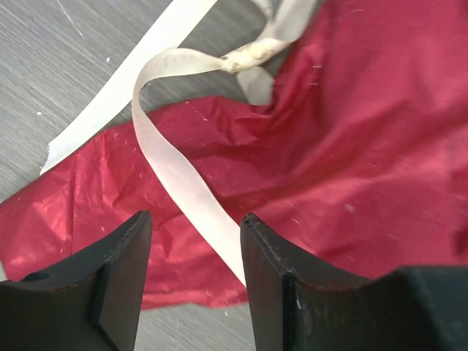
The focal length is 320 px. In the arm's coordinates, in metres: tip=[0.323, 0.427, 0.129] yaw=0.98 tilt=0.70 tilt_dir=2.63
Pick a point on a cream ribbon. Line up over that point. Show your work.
Cream ribbon: pixel (177, 62)
Going straight down, the gripper lands at: (200, 193)
Offset right in the image: about -0.021 m
Offset up in the image: about 0.088 m
Image right, in the arm's axes = (cos(yaw), sin(yaw)) = (cos(0.98), sin(0.98)) = (0.557, 0.830)
Image up, in the arm's axes = (-sin(yaw), cos(yaw)) = (-0.830, 0.557)
Move = offset right * image right + offset up * image up = -0.021 * (0.557, 0.830) + 0.088 * (-0.830, 0.557) = (-0.085, 0.032) m
Target = tip + move = (0.323, 0.427) + (-0.085, 0.032) = (0.238, 0.459) m
Length of the move = sqrt((-0.085)^2 + 0.032^2) = 0.091 m
Lined up before the move (within 0.02 m)? 0.091 >= 0.02, so no
